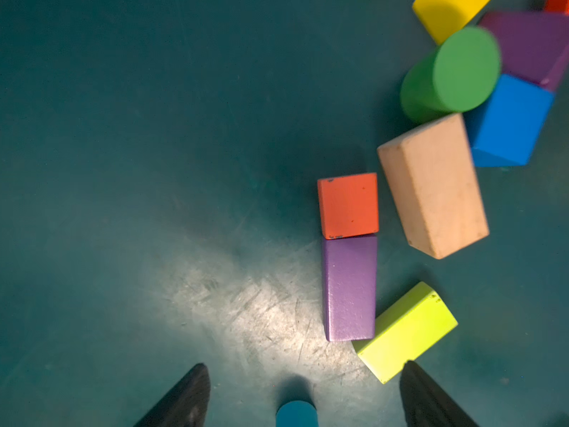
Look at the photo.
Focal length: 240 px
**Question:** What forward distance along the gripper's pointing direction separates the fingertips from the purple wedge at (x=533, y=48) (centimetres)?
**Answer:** 7.2 centimetres

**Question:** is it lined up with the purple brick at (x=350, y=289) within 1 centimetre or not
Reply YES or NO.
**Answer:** NO

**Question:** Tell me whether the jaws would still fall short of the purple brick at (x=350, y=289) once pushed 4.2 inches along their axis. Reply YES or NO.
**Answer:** NO

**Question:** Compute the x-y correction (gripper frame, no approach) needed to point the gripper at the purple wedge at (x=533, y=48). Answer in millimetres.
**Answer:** 106 millimetres right, 109 millimetres up

